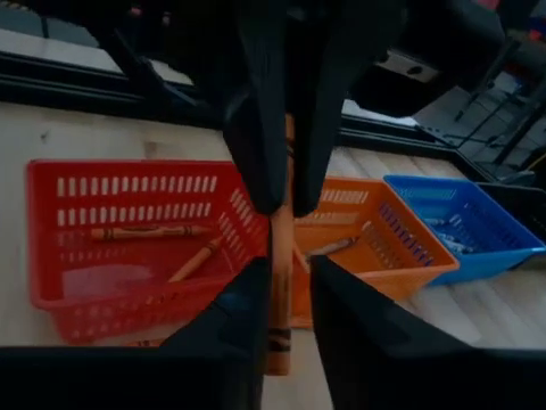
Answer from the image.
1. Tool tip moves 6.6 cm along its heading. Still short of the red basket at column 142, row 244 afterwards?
yes
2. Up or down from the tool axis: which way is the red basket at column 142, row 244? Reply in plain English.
Move the gripper down.
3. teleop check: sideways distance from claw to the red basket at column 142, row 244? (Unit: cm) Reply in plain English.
Estimate: 9.6 cm left.
